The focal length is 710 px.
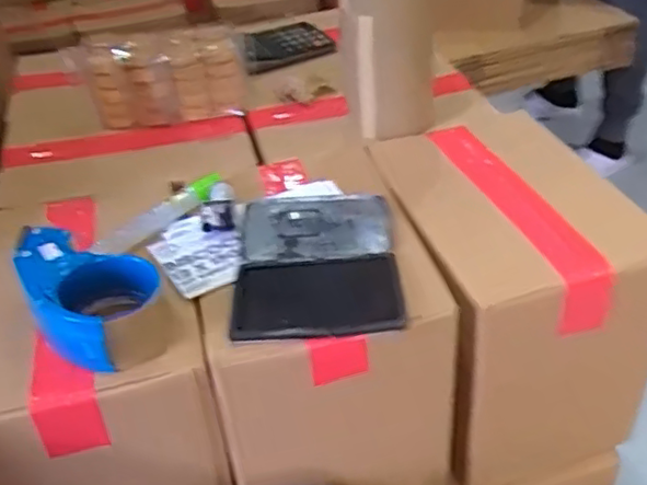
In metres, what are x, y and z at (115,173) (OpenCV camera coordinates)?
(-0.229, -0.076, 0.780)

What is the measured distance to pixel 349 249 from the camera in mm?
633

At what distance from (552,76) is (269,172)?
0.990m

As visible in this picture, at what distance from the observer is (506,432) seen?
71.2cm

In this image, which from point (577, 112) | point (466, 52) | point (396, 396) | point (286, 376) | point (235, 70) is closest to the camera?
point (286, 376)

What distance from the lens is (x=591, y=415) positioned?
730 mm

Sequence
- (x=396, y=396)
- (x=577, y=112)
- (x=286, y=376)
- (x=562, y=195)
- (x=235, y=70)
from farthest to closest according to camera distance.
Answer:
1. (x=577, y=112)
2. (x=235, y=70)
3. (x=562, y=195)
4. (x=396, y=396)
5. (x=286, y=376)

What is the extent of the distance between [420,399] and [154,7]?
1.497 meters

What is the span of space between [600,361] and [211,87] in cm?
51.7

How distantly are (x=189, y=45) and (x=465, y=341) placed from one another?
0.462 m

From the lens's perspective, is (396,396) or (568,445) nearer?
(396,396)

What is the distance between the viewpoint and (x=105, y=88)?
812 millimetres

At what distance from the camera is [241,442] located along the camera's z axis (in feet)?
1.979

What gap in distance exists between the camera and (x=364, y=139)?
79.2 cm

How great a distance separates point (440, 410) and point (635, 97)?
4.157ft

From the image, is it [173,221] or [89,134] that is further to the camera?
[89,134]

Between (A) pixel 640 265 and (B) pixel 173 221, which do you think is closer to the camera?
(A) pixel 640 265

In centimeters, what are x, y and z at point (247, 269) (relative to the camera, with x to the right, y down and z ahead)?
(-6.6, 2.4, 61.9)

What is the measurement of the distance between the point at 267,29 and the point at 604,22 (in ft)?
2.716

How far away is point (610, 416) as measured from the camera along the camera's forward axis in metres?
0.738

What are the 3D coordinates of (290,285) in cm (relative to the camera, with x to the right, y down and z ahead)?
(-2.8, 3.6, 59.6)

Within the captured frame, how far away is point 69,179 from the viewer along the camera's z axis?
0.775 meters

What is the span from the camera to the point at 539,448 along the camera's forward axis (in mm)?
742
